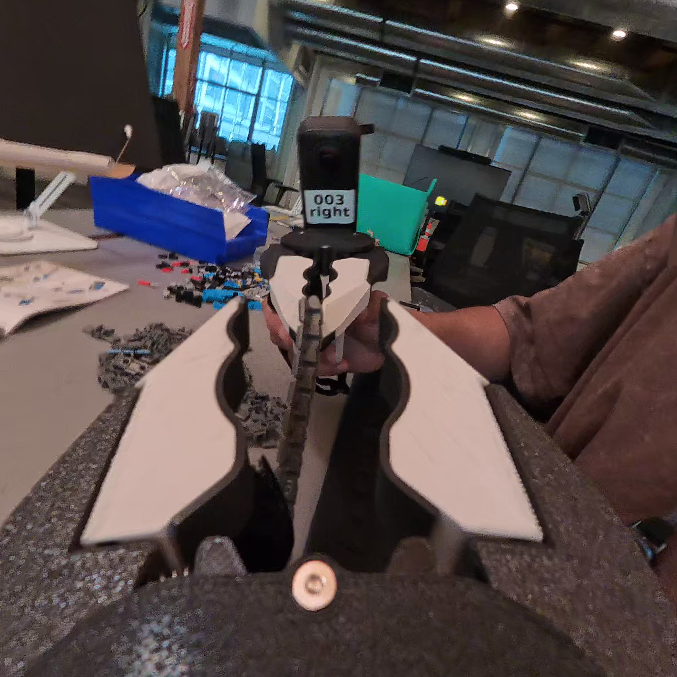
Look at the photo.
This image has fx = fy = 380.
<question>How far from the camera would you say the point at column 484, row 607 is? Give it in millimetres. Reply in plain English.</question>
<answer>The distance from the camera to the point at column 484, row 607 is 50 mm.</answer>
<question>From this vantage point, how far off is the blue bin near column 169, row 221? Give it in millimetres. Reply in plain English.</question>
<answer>The range from the camera to the blue bin near column 169, row 221 is 687 mm.</answer>
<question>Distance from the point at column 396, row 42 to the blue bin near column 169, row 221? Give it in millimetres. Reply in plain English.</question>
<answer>Taking depth into account, the blue bin near column 169, row 221 and the point at column 396, row 42 are 5714 mm apart.</answer>
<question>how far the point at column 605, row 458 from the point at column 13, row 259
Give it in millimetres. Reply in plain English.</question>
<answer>Straight-line distance, the point at column 605, row 458 to the point at column 13, row 259: 692 mm.</answer>
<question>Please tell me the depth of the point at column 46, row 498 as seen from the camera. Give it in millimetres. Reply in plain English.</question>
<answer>The point at column 46, row 498 appears at a camera distance of 64 mm.</answer>
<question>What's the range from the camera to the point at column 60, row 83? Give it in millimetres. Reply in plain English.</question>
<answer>In this image, the depth of the point at column 60, row 83 is roughly 493 mm.</answer>
